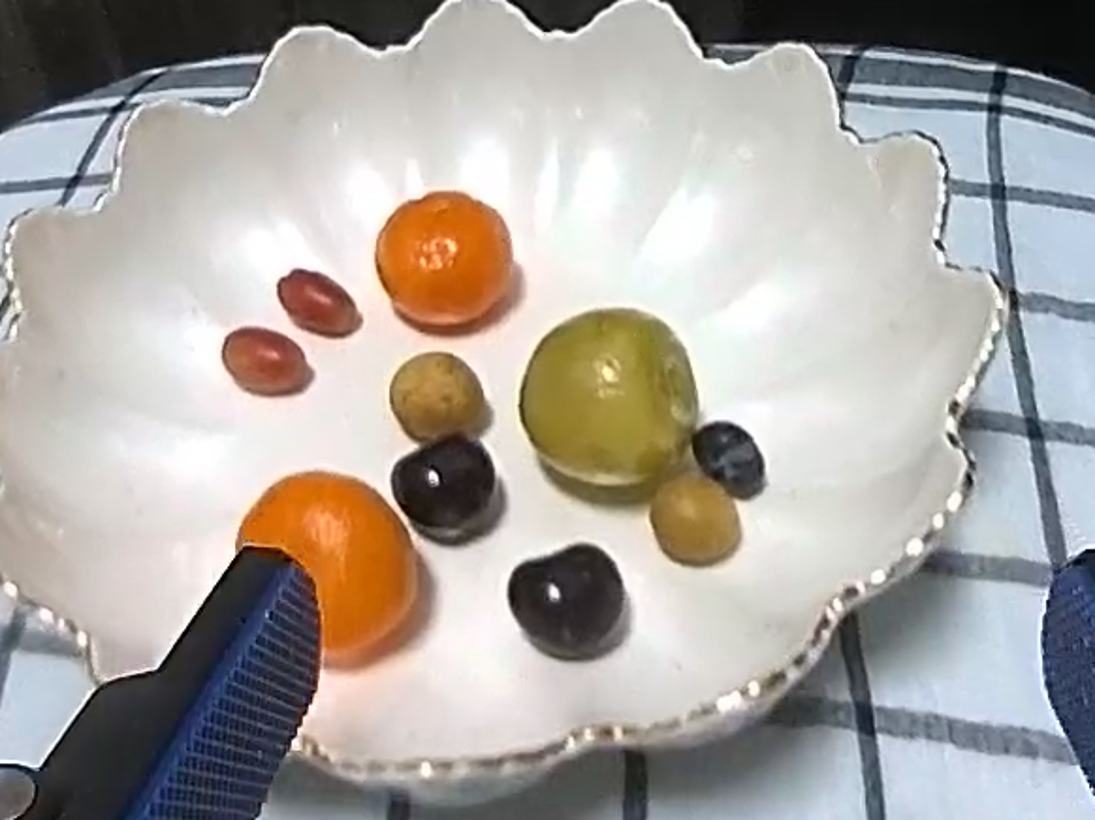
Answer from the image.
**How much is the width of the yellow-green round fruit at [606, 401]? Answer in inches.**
1.8 in.

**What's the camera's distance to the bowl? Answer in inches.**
15.5 in.

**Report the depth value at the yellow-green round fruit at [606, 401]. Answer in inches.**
11.6 in.

